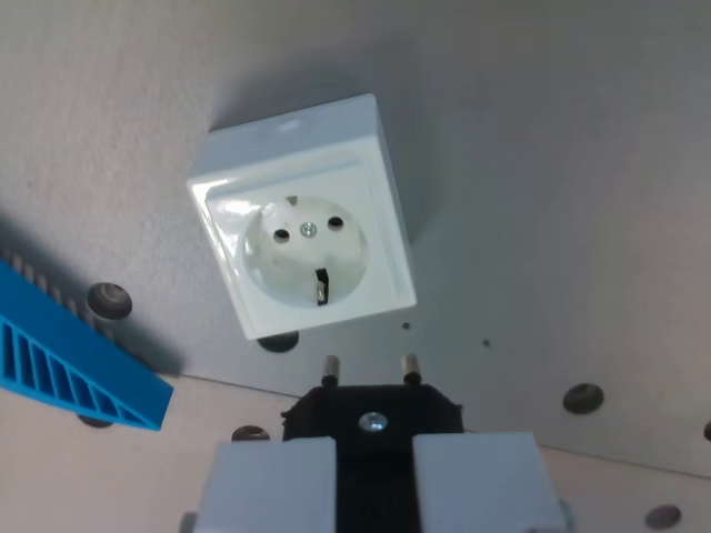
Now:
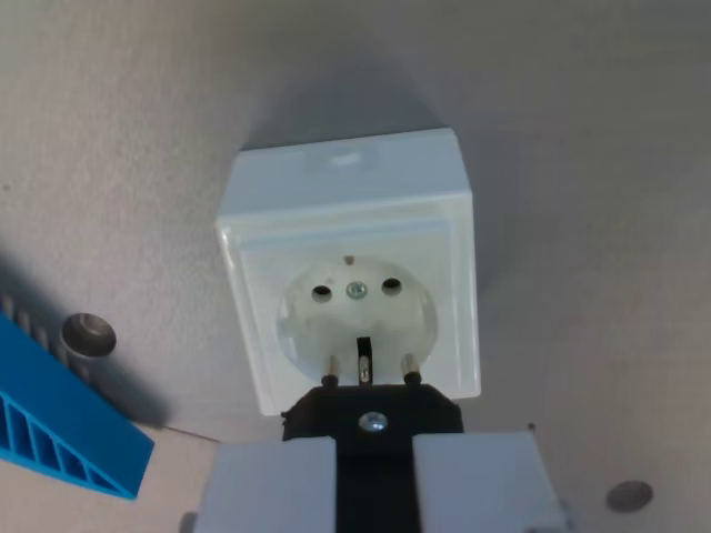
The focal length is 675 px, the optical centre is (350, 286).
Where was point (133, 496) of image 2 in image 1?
[158, 428]
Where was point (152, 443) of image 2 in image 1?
[172, 388]
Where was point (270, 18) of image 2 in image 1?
[217, 23]
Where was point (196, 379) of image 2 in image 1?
[200, 330]
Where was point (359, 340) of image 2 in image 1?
[317, 272]
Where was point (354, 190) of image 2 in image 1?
[291, 147]
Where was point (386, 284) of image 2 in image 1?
[331, 222]
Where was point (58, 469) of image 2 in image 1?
[94, 408]
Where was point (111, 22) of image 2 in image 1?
[96, 42]
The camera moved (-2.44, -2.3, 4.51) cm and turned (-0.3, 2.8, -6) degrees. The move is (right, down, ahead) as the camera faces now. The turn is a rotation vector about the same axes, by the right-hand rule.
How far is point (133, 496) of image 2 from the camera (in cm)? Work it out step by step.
Match in image 1: (158, 428)
Lens distortion: small
Without the rotation = (158, 428) rotated by (0.3, -2.8, 6) degrees = (108, 404)
Shift in y = 404 - 496 = -92 px
Pixels from centre = 404 - 286 = 118 px
Depth = (focal length × move down - pixels from centre × move ahead) / shift = (675 × (-2.3) - 118 × 4.51) / (-92) = (-1552.5 - 532.18) / (-92) = -2084.68 / (-92) = 22.7 cm
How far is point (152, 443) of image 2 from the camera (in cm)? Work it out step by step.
Match in image 1: (172, 388)
Lens distortion: small
Without the rotation = (172, 388) rotated by (0.3, -2.8, 6) degrees = (127, 365)
Shift in y = 365 - 443 = -78 px
Pixels from centre = 365 - 286 = 79 px
Depth = (focal length × move down - pixels from centre × move ahead) / shift = (675 × (-2.3) - 79 × 4.51) / (-78) = (-1552.5 - 356.29) / (-78) = -1908.79 / (-78) = 24.5 cm
